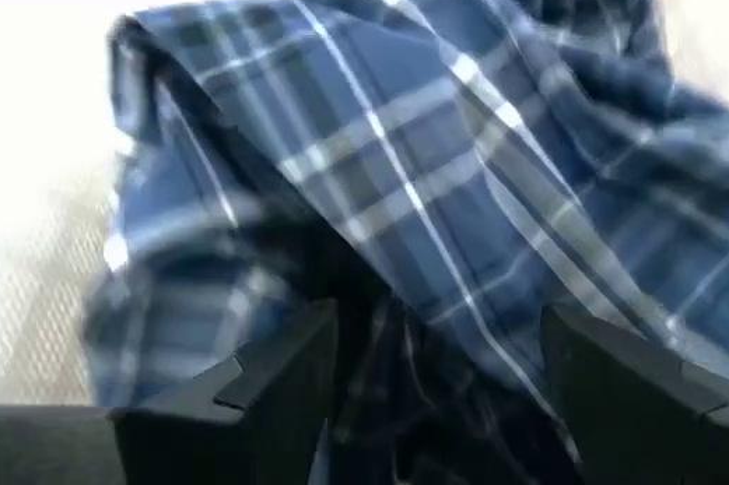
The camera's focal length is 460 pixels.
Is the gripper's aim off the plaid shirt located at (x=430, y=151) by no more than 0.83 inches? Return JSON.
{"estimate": false}
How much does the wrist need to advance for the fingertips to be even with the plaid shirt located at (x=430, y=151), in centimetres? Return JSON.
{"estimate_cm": 2.5}
